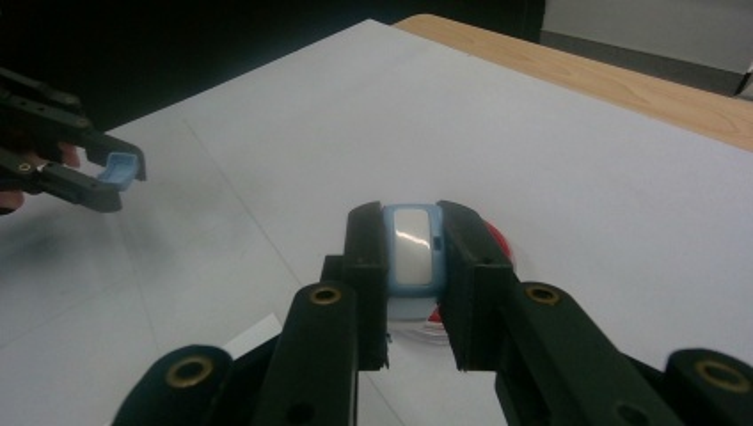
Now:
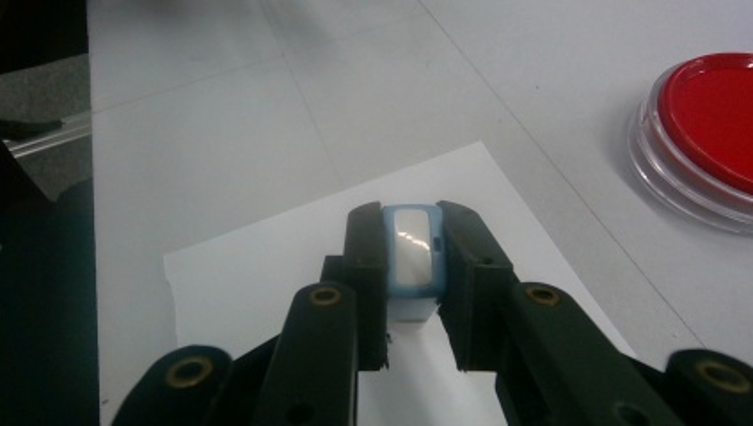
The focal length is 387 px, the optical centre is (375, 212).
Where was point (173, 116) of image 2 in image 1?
[38, 349]
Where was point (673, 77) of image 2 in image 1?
hidden
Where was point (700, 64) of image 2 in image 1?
hidden
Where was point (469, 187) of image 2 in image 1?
hidden
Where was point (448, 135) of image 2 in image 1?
[251, 311]
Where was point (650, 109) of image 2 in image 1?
hidden
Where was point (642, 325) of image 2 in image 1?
out of view
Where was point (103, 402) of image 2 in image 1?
out of view
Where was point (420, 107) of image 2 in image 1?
[233, 292]
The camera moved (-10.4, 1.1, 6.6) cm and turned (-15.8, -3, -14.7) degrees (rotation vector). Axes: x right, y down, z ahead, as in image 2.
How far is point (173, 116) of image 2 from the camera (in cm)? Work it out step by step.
In image 1: (38, 349)
Lens distortion: small
With the camera's turn undone = (38, 349) rotated by (15.8, 3, 14.7) degrees = (71, 155)
Parallax in x = 71 - 173 = -102 px
Pixels from centre = 71 - 375 = -304 px
Depth = (focal length · move right - pixels from centre · move ahead) / parallax = (387 · (-10.4) - (-304) · 6.6) / (-102) = (-4024.8 - (-2006.4)) / (-102) = -2018.4 / (-102) = 19.8 cm
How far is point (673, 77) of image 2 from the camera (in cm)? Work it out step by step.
In image 1: hidden, so can't triangulate
Depth by eye ≈ 16.1 cm
